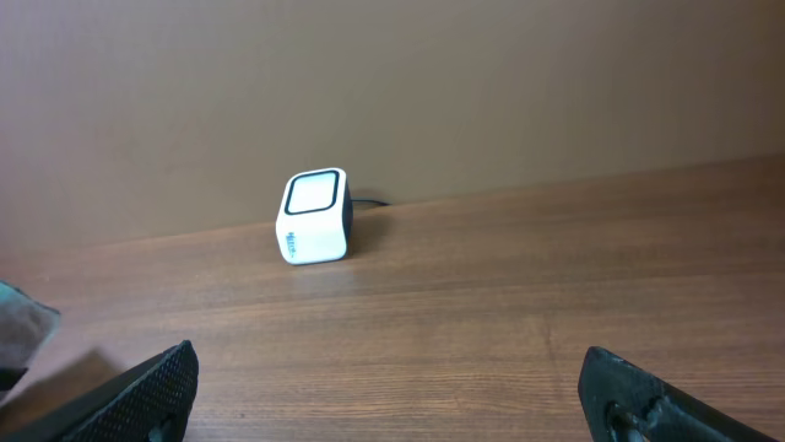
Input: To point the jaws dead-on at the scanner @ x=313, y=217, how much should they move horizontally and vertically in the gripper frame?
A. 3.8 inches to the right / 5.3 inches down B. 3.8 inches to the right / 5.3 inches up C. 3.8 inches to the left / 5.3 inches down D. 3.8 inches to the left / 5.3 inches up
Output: C
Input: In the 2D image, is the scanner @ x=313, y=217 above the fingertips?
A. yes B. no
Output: A
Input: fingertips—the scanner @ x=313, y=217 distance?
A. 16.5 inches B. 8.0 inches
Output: A
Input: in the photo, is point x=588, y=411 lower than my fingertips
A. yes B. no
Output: A
